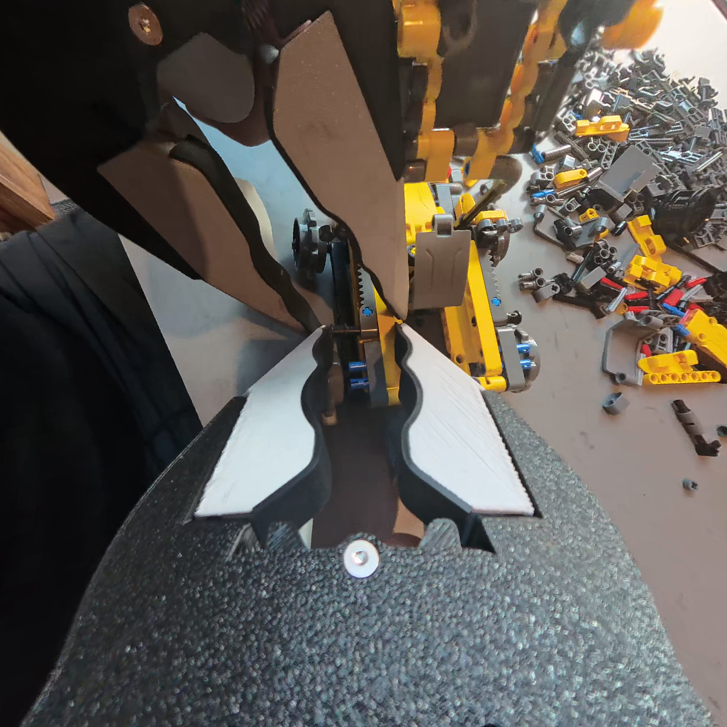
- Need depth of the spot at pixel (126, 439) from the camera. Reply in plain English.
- Approximately 242 millimeters.
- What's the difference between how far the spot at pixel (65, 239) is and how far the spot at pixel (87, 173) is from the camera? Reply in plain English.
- by 201 millimeters
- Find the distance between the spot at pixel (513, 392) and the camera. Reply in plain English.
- Depth: 200 millimeters.
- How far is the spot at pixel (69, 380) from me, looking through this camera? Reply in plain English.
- I'd say 224 millimeters.
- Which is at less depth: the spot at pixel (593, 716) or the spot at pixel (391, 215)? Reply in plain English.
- The spot at pixel (593, 716) is nearer the lens.
